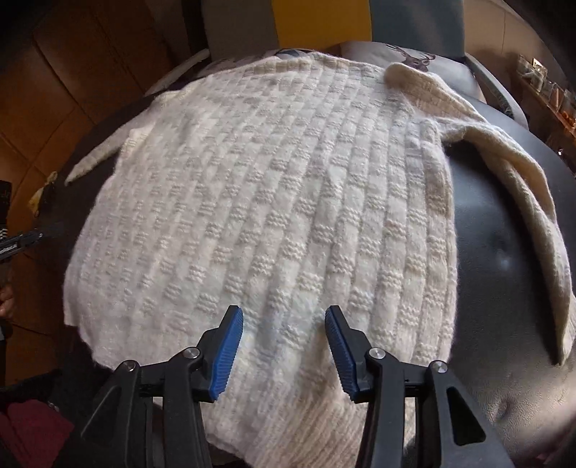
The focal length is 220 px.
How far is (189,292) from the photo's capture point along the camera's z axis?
157mm

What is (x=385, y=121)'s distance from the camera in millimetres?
186

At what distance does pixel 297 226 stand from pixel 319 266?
34mm

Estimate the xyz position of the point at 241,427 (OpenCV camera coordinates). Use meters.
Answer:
(-0.029, 0.120, 0.112)

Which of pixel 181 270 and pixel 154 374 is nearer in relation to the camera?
pixel 154 374

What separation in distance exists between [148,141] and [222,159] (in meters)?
0.191

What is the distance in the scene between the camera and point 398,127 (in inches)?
7.01

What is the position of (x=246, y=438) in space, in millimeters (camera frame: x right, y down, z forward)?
(-25, 127, 107)

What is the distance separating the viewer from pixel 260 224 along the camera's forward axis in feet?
0.543

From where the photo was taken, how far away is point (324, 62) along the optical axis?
0.882 feet

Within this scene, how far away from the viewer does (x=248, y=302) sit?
144 mm

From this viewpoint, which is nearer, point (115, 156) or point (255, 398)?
point (255, 398)

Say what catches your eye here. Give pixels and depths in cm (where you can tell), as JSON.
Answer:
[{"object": "black leather seat", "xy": [504, 234]}, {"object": "cream knitted sweater", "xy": [270, 216], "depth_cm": 16.6}, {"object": "grey deer-print pillow", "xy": [406, 53]}]

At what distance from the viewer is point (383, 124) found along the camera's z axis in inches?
7.29

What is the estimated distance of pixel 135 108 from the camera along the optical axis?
498mm

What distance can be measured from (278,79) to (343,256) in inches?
11.68

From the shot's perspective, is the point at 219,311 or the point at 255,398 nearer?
the point at 255,398

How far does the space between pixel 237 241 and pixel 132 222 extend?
141 millimetres
